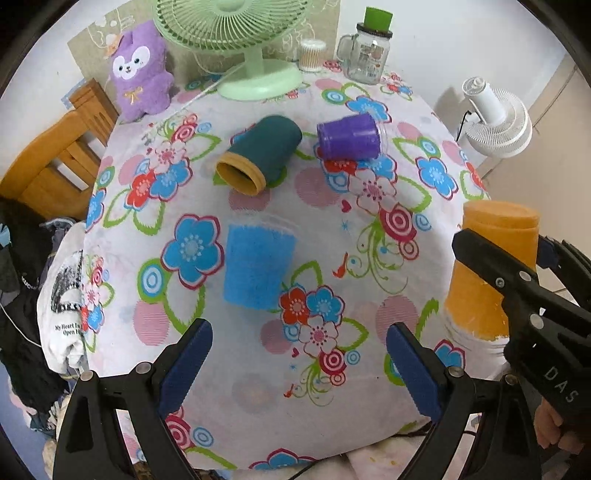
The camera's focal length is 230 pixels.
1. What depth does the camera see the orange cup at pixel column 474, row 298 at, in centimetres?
9.9 centimetres
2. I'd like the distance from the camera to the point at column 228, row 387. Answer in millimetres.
212 millimetres
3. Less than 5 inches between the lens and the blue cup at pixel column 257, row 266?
No
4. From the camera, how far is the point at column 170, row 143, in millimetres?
312 millimetres
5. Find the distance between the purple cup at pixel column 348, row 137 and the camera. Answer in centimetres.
25.0 centimetres
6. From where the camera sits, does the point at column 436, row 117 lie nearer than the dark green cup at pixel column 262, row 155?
No
